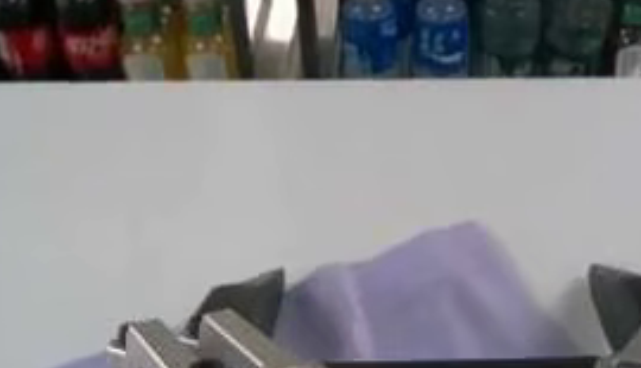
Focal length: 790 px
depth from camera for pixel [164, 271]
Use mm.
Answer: ~233 millimetres.
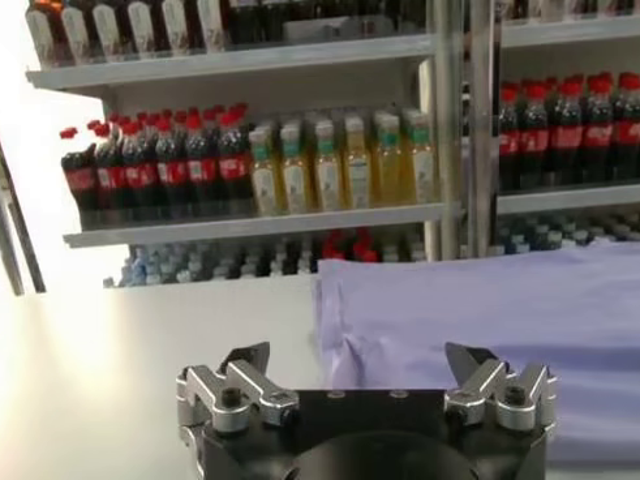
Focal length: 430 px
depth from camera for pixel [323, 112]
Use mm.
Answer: ~1188 millimetres.
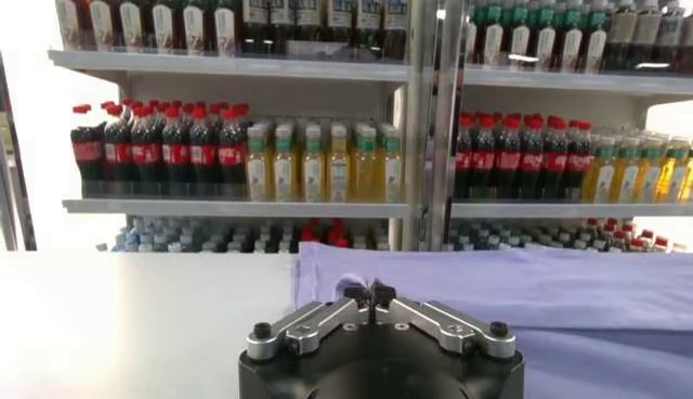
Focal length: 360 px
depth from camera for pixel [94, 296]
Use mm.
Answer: ~321 millimetres.
